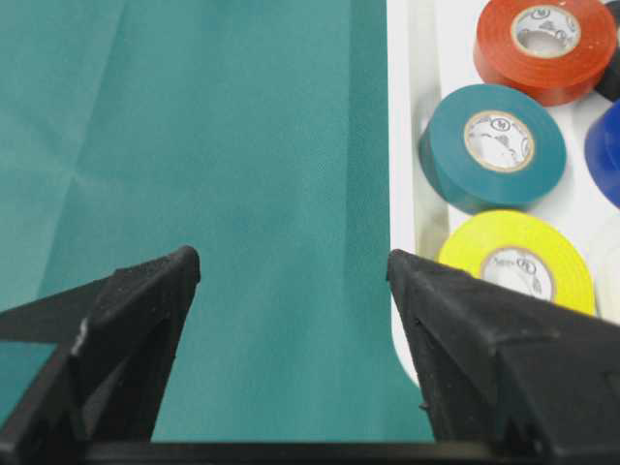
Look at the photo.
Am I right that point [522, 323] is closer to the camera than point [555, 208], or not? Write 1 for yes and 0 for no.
1

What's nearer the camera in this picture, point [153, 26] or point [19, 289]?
point [19, 289]

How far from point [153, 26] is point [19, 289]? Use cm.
16.1

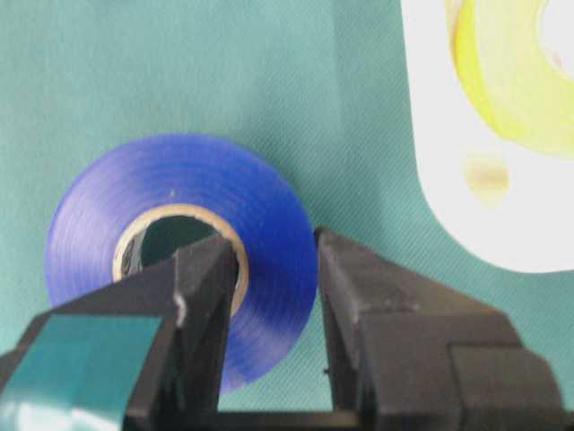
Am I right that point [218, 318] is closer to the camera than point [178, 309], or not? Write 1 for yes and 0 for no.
0

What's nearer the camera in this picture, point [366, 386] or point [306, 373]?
point [366, 386]

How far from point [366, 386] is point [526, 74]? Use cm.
13.0

